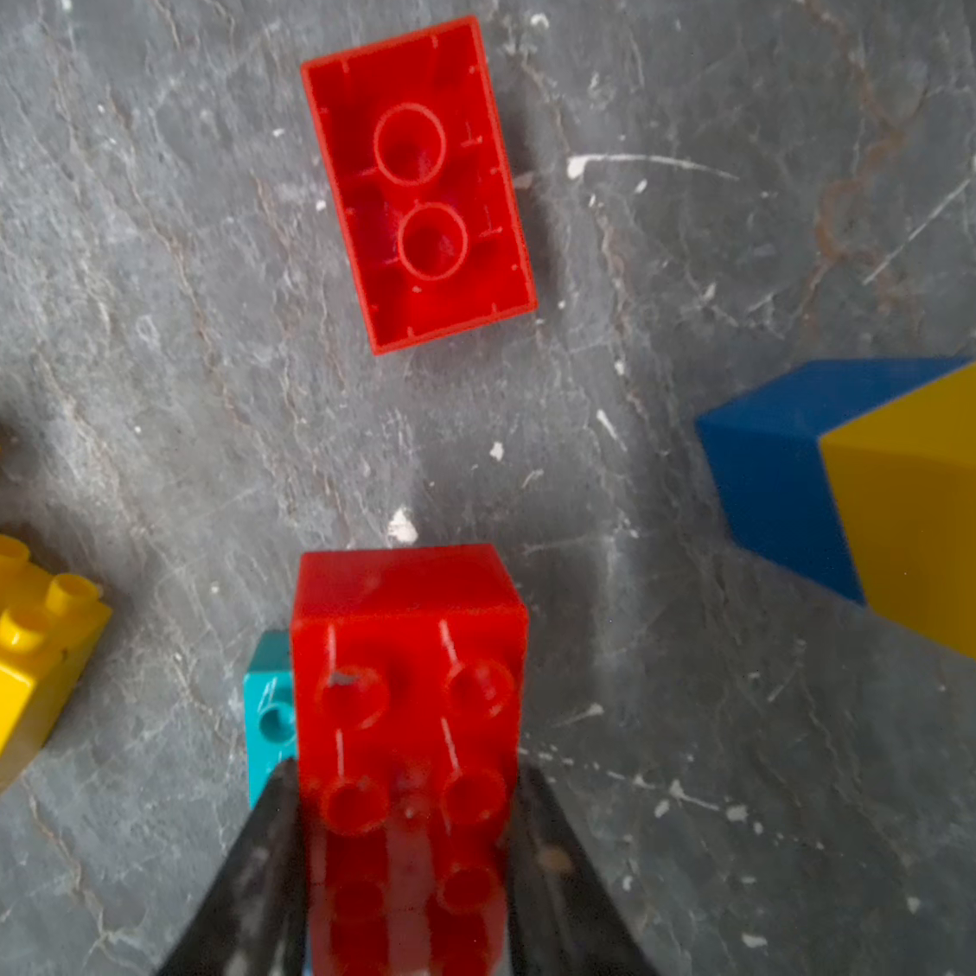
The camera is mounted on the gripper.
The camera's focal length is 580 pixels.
From the camera's view, the red lego brick located at (405,109) is on which side of the blue brick located at (762,433): right or left? left
If the red lego brick located at (405,109) and the blue brick located at (762,433) were packed in a box in reverse order from how the photo shows them, which side would the red lego brick located at (405,109) be on, right or left? right
If you slide a sheet of paper up over the printed photo from its bottom edge, which of the blue brick located at (762,433) or the red lego brick located at (405,109) gets hidden first? the blue brick
Once the picture is rotated 180 degrees, which would have the smaller top-origin y pixel value, the blue brick located at (762,433) or the red lego brick located at (405,109)? the blue brick
